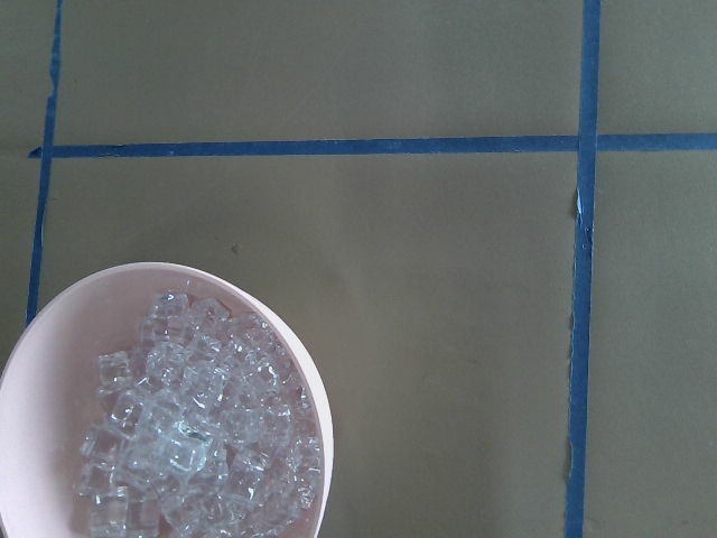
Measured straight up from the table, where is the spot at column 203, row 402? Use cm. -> Around 5.2 centimetres
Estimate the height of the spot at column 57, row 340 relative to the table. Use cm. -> Around 7.9 centimetres
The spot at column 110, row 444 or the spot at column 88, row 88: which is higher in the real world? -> The spot at column 110, row 444
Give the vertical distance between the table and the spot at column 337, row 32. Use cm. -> Around 0.0 centimetres
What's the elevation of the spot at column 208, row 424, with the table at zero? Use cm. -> Around 5.3 centimetres
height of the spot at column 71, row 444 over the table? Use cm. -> Around 5.1 centimetres
